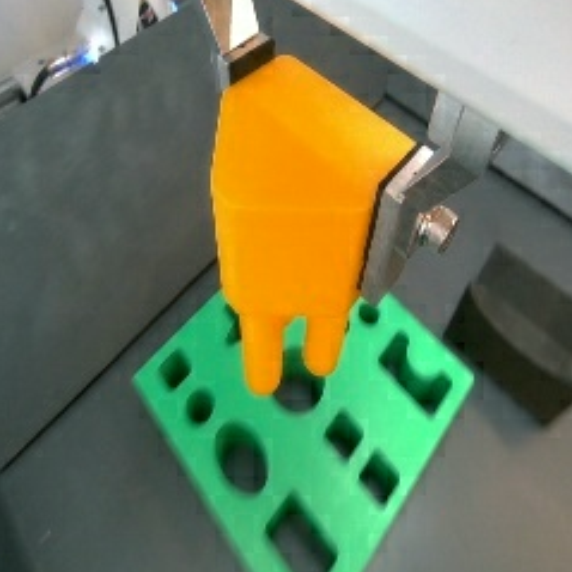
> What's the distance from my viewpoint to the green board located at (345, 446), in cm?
The camera depth at the green board located at (345, 446) is 36.0cm.
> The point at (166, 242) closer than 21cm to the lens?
Nope
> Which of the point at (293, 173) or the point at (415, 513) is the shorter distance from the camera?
Of the point at (293, 173) and the point at (415, 513), the camera is closer to the point at (293, 173).
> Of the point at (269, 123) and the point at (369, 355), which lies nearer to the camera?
Between the point at (269, 123) and the point at (369, 355), the lens is nearest to the point at (269, 123).
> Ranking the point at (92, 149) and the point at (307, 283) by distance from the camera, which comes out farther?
Between the point at (92, 149) and the point at (307, 283), the more distant from the lens is the point at (92, 149).
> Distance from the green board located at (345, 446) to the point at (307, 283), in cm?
In the real scene, the point at (307, 283) and the green board located at (345, 446) are separated by 26.5cm, point to point.
